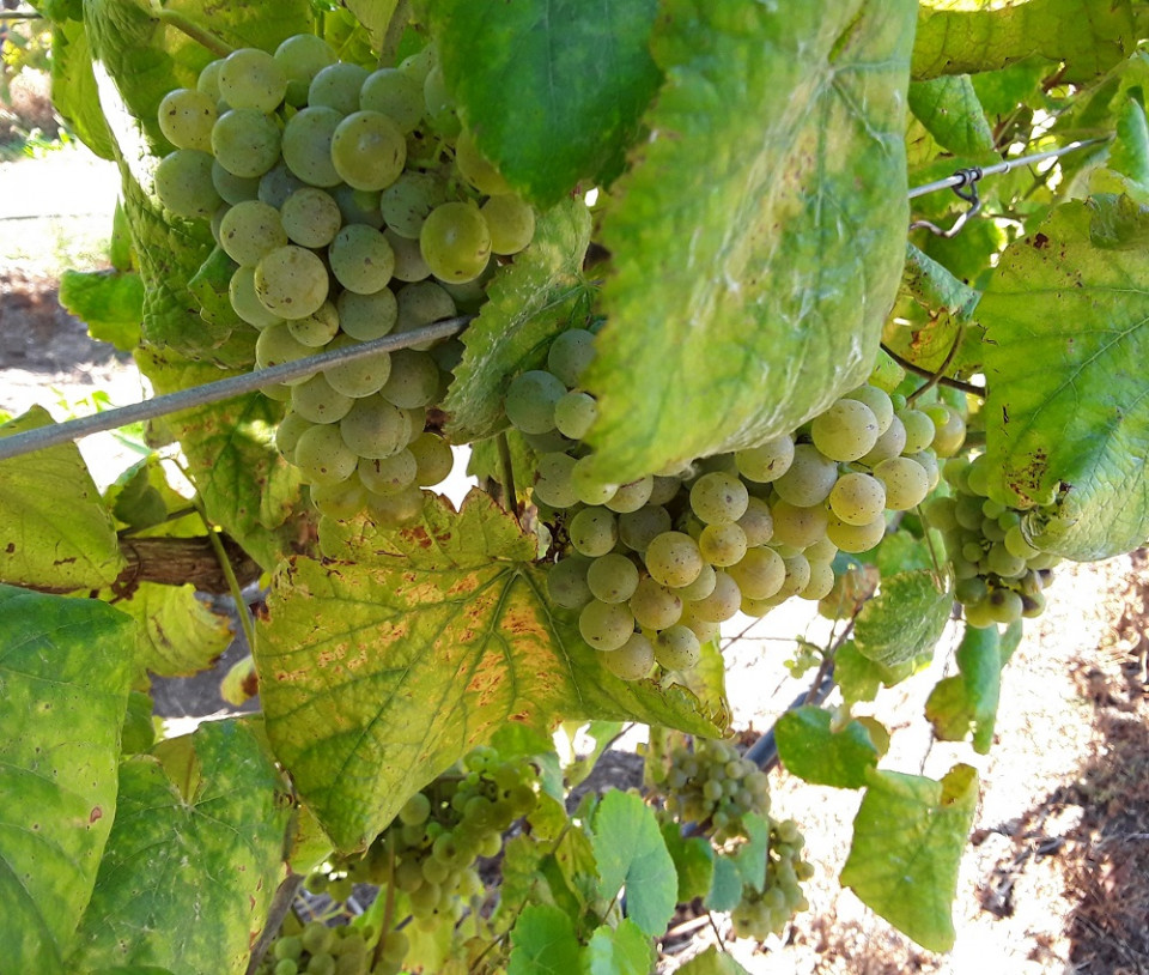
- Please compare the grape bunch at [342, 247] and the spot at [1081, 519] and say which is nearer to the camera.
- the grape bunch at [342, 247]
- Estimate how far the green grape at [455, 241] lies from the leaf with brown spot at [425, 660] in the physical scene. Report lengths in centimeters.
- ~12.6cm
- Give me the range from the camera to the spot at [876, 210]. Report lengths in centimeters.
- ~20.1cm
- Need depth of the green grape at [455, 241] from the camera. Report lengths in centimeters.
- ~22.3cm
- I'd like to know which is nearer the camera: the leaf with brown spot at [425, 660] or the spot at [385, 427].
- the spot at [385, 427]
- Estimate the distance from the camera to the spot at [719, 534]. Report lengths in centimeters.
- ~26.1cm
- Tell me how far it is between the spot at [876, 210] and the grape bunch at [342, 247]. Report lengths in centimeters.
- ~9.9cm
